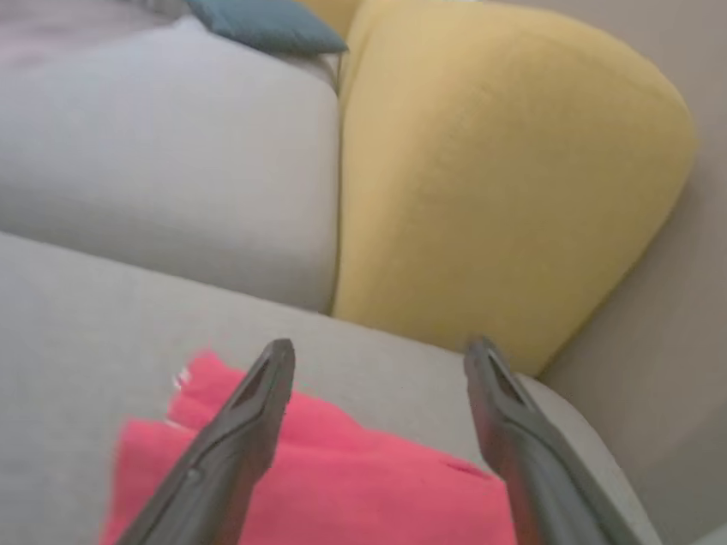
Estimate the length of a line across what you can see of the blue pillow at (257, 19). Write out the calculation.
True span ≈ 51.3 cm
Edges: (188, 4), (342, 39)
Span in pixels = √((342 − 188)² + (39 − 4)²) = 158 px
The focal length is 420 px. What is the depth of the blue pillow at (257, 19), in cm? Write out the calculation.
Depth = focal length × true span / span in pixels = 420 × 51.3 / 158 = 136.4 cm
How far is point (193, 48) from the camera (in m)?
1.017
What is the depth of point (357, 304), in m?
0.542
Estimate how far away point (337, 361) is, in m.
0.361
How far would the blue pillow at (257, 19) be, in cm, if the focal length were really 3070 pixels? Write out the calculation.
Depth = focal length × true span / span in pixels = 3070 × 51.3 / 158 = 996.8 cm
